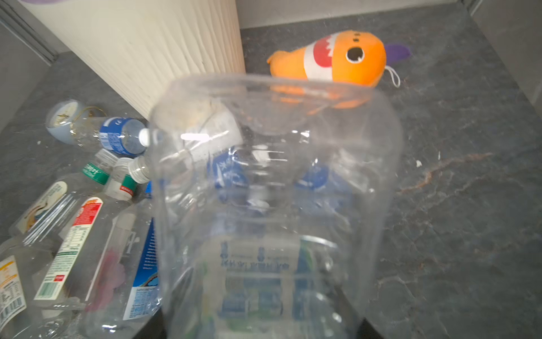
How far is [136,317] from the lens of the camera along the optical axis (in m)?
0.211

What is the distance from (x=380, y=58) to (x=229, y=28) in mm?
218

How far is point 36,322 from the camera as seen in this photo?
27.2cm

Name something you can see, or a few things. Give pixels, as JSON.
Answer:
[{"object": "large clear crushed plastic bottle", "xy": [275, 176]}]

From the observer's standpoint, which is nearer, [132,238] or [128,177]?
[132,238]

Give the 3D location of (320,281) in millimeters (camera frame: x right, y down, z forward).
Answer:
(28, 47, 85)

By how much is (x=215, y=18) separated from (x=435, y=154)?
1.187 ft

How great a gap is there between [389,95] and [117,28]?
0.411 m

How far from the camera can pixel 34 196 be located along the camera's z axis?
0.377 m

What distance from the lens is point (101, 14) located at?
17.7cm

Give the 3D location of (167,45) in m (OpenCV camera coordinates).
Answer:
(-0.104, -0.133, 0.218)

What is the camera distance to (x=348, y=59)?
10.61 inches

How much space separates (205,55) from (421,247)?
364 mm

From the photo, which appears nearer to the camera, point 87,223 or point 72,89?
point 87,223

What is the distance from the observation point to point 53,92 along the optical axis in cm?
52.2

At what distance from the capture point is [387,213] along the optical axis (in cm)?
26.4

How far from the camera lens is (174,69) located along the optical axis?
0.243 m

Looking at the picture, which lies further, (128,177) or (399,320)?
(128,177)
